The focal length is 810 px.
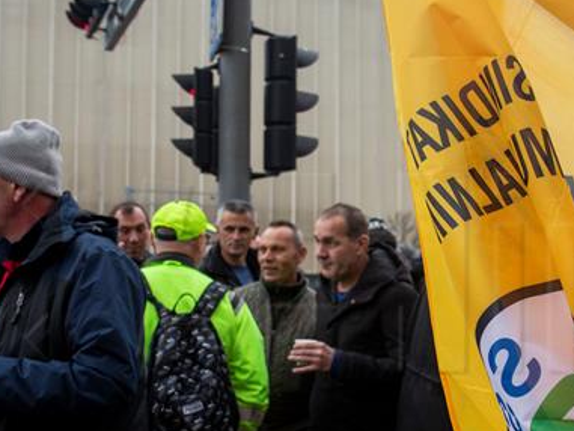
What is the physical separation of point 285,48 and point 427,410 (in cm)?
501

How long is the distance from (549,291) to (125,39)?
34.0 m

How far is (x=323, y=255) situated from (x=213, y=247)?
1.83m

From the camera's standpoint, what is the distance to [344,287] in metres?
3.69

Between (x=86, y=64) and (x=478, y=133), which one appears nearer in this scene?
(x=478, y=133)

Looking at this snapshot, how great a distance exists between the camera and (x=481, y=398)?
1.68 m

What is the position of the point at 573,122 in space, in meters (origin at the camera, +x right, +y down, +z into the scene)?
(0.56, -0.18, 1.56)

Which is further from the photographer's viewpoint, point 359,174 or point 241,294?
point 359,174

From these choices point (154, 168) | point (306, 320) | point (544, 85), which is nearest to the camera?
point (544, 85)

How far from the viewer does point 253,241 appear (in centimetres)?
507

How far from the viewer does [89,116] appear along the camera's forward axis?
3371 cm

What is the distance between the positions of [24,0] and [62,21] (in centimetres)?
150

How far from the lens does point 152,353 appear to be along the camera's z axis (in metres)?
3.32

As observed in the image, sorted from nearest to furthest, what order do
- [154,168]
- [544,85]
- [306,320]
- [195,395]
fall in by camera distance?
[544,85], [195,395], [306,320], [154,168]

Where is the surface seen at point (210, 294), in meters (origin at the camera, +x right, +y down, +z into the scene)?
(-0.32, 0.34, 3.48)

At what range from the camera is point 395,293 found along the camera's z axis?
3.47 metres

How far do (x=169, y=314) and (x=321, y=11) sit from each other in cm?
3447

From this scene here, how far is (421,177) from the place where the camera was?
1.75 meters

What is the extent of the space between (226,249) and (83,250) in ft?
8.20

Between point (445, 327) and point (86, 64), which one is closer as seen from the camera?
point (445, 327)

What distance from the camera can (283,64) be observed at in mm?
7039

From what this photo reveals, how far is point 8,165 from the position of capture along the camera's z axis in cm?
270

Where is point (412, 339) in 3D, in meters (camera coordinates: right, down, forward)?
(0.42, 0.42, 2.70)
